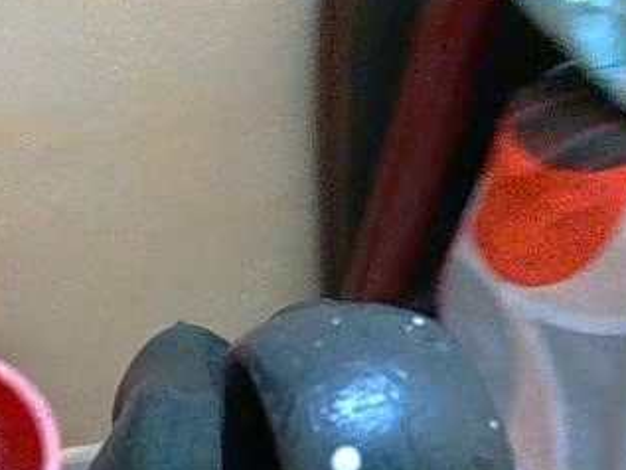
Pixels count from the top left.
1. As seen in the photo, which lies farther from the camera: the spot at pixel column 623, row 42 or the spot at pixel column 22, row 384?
The spot at pixel column 22, row 384.
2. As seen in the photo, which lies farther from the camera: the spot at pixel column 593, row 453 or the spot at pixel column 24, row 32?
The spot at pixel column 24, row 32.
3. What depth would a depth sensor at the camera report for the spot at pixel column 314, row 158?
25.4 inches.
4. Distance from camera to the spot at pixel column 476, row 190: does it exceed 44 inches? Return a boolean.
False
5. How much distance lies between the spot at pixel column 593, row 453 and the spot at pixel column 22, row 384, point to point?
15.4 inches.
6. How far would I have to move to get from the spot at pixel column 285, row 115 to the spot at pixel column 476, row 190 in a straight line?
6.1 inches.
